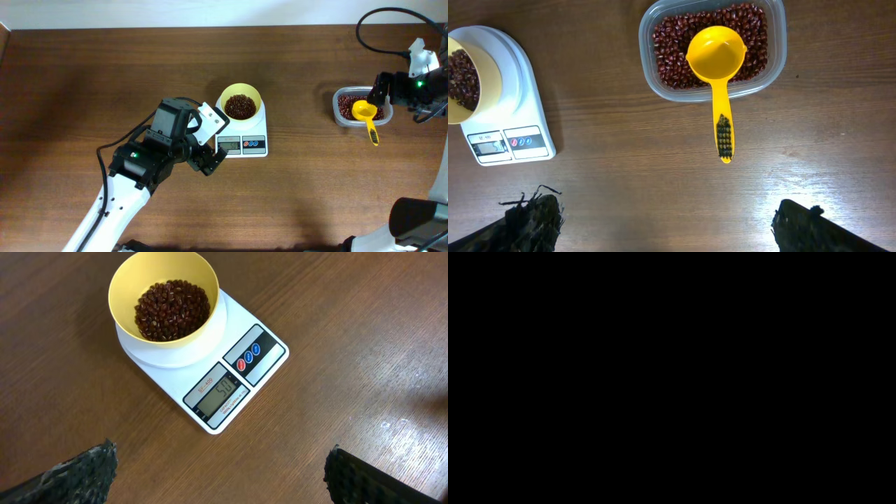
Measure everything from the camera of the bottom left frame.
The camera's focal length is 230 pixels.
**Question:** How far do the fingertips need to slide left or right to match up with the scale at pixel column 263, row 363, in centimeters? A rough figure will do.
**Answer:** Right 5 cm

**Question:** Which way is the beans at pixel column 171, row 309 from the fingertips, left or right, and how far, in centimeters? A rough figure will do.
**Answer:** Left 6 cm

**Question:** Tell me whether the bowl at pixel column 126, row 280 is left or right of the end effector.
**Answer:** Left

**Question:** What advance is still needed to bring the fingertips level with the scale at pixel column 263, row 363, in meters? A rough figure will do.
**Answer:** 0.20 m

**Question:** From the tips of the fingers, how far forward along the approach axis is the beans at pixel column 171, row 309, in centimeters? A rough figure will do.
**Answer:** 21 cm

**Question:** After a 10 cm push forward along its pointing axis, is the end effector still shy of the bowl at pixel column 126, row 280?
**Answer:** Yes

